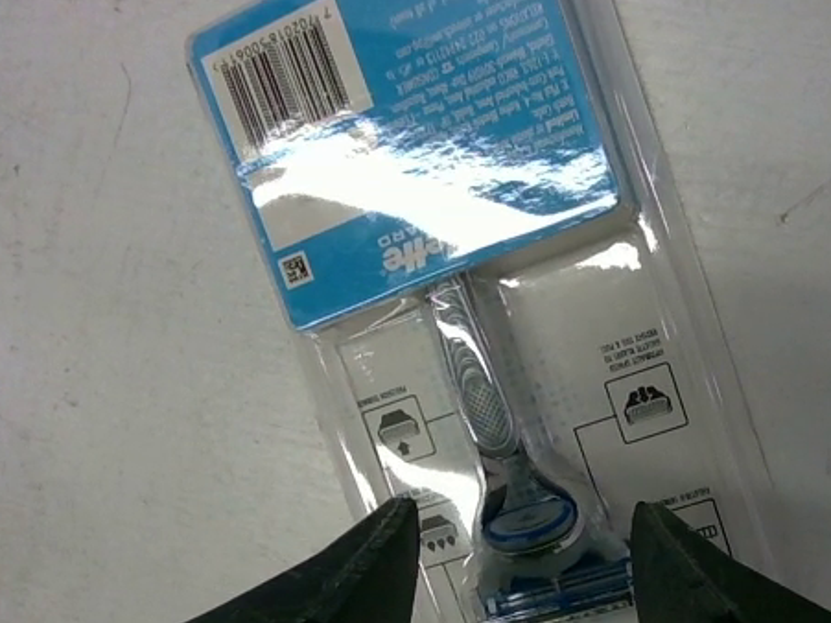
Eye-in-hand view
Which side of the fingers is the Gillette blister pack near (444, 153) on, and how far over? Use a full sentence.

To be in line with the Gillette blister pack, the fingertips should slide 1.4 cm to the left.

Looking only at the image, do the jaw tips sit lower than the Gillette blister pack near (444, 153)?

Yes.

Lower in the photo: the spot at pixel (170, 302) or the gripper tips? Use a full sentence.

In the photo, the gripper tips appear lower than the spot at pixel (170, 302).

